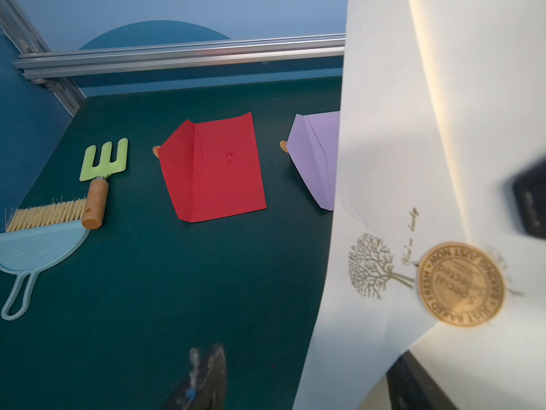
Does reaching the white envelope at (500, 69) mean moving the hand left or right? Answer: right
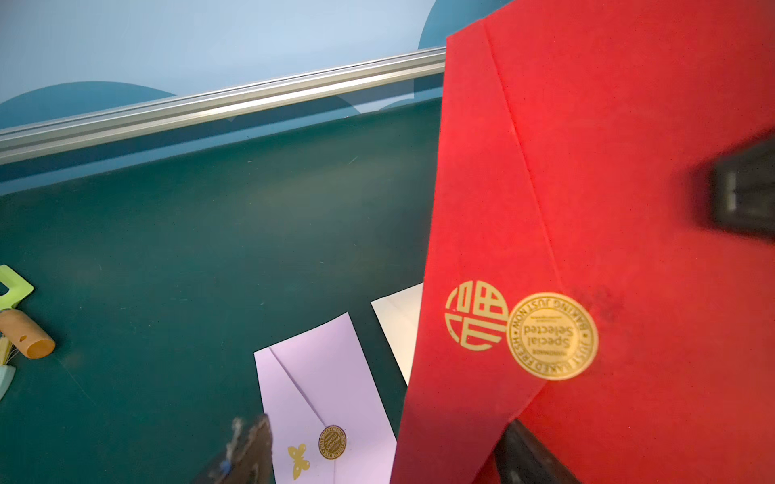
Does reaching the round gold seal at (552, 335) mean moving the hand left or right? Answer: right
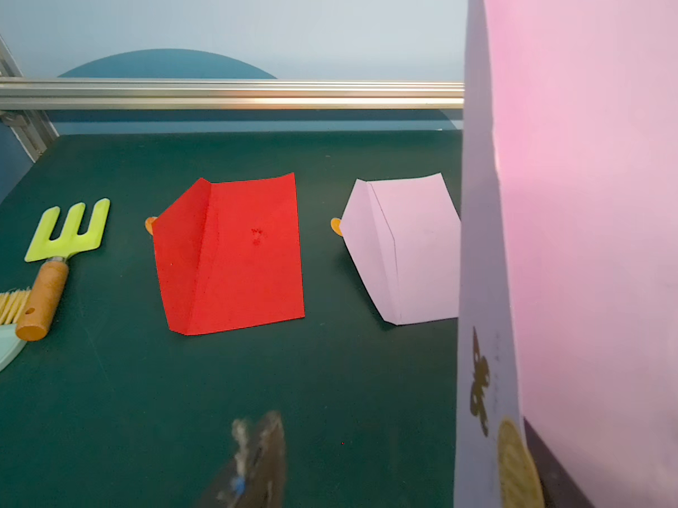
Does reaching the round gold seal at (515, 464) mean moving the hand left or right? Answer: right
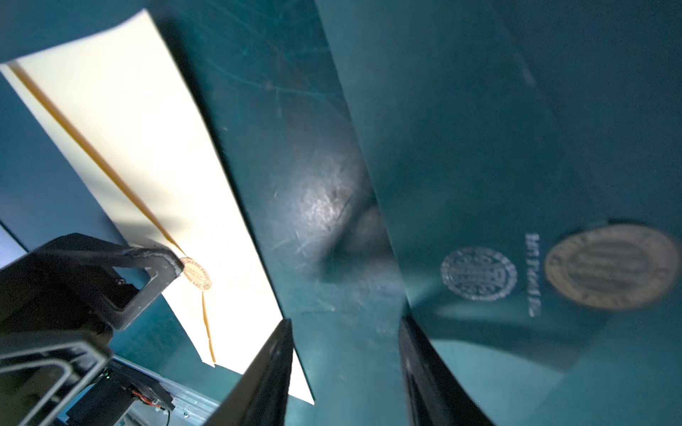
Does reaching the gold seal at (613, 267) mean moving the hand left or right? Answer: right
